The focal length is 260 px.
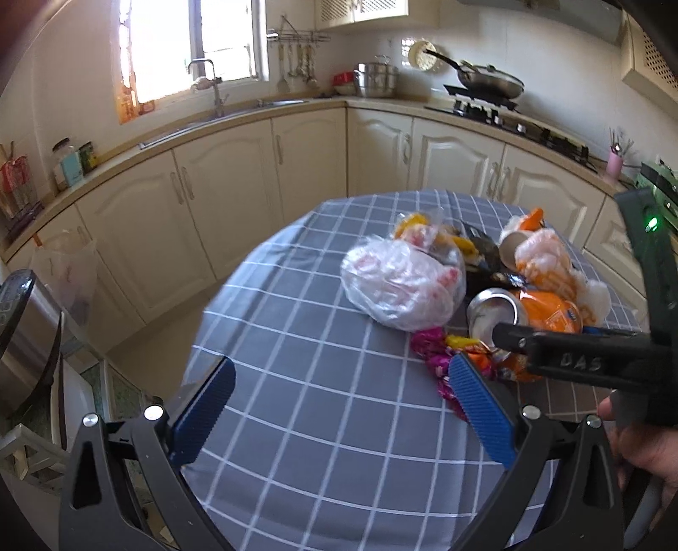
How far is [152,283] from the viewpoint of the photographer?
92.4 cm

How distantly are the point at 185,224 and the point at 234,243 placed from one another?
270mm

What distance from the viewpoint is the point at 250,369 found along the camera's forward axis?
192 millimetres

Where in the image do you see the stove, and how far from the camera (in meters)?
(504, 117), 0.740 meters

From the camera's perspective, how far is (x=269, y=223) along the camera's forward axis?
1.217 metres

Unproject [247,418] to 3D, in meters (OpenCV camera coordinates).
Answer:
(-0.067, 0.097, 0.162)

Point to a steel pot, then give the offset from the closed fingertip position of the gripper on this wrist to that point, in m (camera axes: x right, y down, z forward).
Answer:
(377, 79), offset (0.221, -1.248, 1.065)

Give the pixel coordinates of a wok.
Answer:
(487,81)

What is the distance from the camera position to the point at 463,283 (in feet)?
0.652

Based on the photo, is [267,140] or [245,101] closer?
[267,140]

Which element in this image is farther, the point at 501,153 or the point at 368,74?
the point at 368,74

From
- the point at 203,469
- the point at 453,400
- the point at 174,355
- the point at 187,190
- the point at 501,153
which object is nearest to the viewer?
the point at 203,469

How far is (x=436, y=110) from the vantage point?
0.864 metres

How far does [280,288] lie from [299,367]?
9.1 cm

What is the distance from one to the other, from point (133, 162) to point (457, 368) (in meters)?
1.047

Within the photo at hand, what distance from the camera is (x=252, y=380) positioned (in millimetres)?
185

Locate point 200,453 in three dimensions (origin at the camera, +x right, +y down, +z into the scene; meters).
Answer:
(-0.099, 0.121, 0.136)

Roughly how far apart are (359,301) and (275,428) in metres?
0.119

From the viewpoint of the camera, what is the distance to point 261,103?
1227 mm

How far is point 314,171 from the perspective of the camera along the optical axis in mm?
1224
